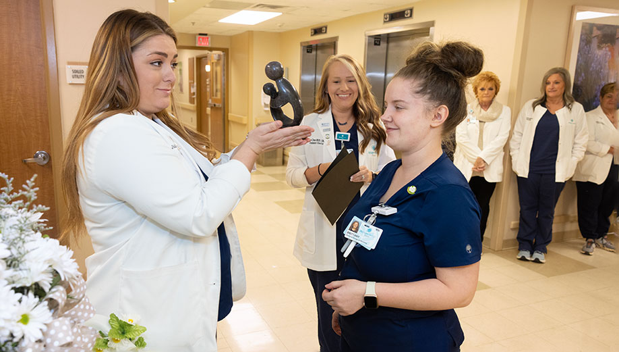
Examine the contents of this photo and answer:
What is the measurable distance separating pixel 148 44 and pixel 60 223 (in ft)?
7.12

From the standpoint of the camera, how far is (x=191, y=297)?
1.28 metres

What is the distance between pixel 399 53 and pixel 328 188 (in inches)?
168

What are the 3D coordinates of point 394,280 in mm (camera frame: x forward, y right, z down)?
(1331, 265, 327)

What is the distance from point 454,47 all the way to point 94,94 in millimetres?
1126

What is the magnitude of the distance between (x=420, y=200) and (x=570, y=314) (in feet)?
8.87

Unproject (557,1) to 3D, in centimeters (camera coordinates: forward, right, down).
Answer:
(418, 243, -171)

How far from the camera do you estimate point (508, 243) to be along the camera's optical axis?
15.2 feet

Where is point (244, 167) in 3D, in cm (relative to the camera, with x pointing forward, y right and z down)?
(128, -20, -3)

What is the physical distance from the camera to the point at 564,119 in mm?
4238

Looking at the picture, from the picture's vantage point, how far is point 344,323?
1539 millimetres

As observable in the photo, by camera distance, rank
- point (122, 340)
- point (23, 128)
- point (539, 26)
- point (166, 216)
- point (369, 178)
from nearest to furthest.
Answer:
point (122, 340)
point (166, 216)
point (369, 178)
point (23, 128)
point (539, 26)

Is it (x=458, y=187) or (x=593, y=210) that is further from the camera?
(x=593, y=210)

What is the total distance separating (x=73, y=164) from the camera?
4.00 ft

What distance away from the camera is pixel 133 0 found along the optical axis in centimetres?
291

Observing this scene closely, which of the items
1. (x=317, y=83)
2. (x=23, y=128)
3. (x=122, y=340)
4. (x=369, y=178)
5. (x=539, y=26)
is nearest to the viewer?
(x=122, y=340)

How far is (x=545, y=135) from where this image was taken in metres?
4.28

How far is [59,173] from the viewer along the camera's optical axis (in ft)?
9.56

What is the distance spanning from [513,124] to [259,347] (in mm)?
3391

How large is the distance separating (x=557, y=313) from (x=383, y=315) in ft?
8.43

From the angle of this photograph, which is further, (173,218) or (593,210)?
(593,210)

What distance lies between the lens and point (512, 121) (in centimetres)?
441

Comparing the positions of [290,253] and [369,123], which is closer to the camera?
[369,123]
